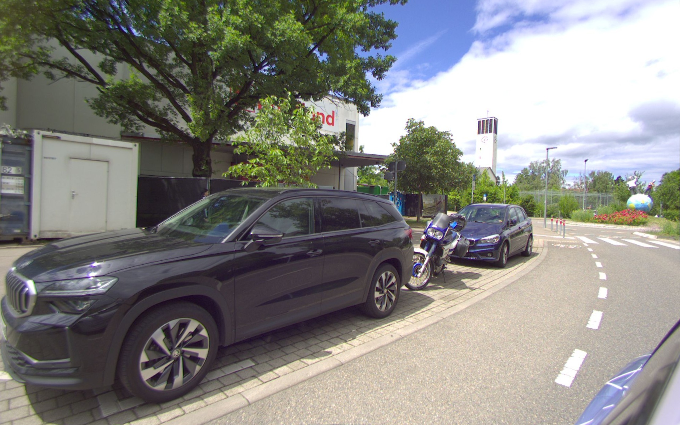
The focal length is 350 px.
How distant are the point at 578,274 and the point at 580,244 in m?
7.24

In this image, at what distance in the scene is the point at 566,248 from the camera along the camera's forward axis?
12692mm

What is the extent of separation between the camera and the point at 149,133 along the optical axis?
21.6 m

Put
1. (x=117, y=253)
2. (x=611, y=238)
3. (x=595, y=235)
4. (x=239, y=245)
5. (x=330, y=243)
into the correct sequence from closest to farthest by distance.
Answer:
(x=117, y=253), (x=239, y=245), (x=330, y=243), (x=611, y=238), (x=595, y=235)

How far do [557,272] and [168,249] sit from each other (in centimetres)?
848

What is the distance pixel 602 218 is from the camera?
31682 mm

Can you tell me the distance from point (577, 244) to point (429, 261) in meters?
11.0

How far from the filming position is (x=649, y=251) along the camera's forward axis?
40.1ft

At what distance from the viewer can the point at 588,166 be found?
1938 inches

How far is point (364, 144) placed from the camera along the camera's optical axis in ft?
135

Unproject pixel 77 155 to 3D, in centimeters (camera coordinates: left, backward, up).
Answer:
(727, -993, 143)

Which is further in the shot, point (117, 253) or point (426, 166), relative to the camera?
point (426, 166)

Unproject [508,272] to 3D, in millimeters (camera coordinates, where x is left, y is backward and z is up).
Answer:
(-3936, -8016, -1399)

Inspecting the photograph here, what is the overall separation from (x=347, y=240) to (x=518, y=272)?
5.55 metres

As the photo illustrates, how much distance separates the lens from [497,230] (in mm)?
8675

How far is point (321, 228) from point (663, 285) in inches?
285

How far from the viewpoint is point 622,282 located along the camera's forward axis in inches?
280

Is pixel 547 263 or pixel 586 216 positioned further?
pixel 586 216

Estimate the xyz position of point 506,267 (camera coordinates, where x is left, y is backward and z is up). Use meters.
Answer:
(-4.16, -8.56, -1.39)

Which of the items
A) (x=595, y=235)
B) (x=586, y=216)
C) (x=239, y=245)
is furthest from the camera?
(x=586, y=216)

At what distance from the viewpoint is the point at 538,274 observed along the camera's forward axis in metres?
7.80

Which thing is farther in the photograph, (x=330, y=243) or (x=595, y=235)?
(x=595, y=235)

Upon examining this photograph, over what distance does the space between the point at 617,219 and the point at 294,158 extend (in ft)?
113
